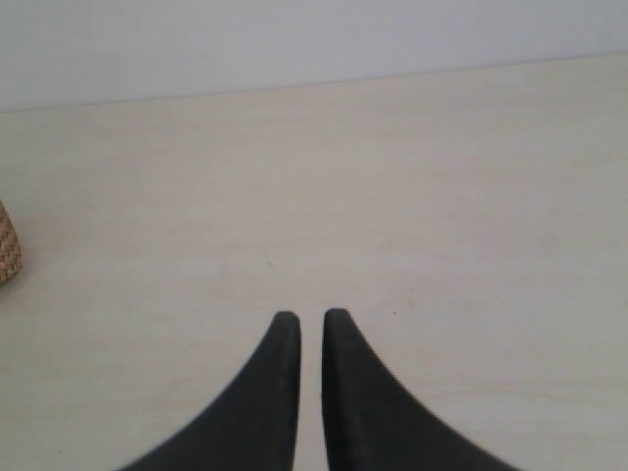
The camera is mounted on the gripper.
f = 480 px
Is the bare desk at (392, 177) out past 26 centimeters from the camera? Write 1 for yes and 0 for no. 1
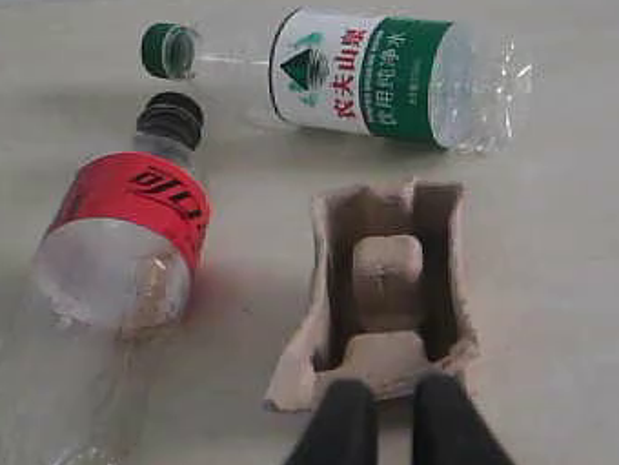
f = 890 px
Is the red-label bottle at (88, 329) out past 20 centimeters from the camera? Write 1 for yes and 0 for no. 1
